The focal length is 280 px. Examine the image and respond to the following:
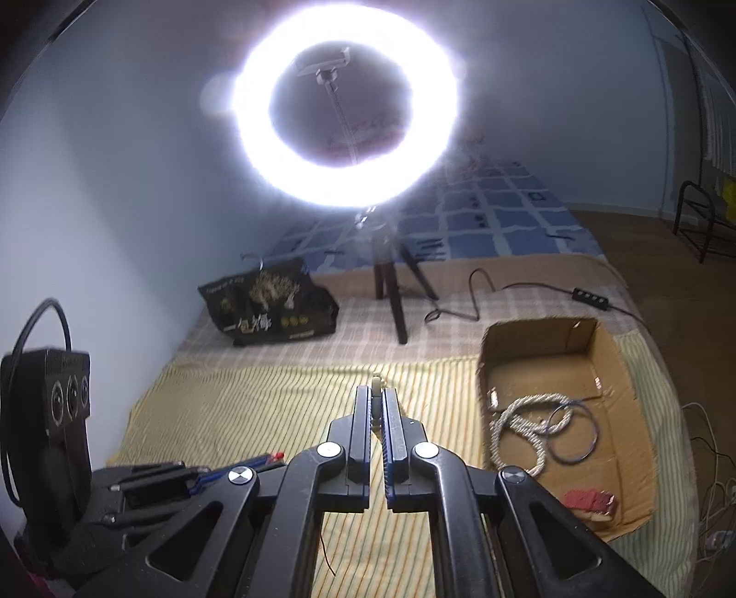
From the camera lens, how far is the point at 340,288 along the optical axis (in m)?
0.595

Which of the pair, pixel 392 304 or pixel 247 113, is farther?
pixel 392 304

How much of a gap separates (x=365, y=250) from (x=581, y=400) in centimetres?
59.3

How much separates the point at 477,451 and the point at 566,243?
0.549 meters

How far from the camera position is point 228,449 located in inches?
13.93

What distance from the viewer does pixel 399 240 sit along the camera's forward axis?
418 millimetres

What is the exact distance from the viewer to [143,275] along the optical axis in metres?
0.503

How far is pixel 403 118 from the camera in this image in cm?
26.5

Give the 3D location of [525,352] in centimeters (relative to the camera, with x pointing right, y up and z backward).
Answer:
(20.6, -4.3, -33.6)

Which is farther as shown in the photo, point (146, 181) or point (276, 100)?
point (146, 181)

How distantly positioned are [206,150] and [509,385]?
0.961 m

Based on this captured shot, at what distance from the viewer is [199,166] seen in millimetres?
634

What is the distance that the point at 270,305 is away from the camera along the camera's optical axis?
0.470 meters

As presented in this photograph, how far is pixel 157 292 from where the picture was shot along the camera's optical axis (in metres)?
0.545

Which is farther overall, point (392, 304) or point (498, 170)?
point (498, 170)

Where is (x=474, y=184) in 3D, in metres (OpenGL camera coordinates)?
(0.404, 0.525, -0.959)

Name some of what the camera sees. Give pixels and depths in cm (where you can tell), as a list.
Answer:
- silver rope chain [514, 416]
- box [542, 331]: 31.3 cm

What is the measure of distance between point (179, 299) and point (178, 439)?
381mm
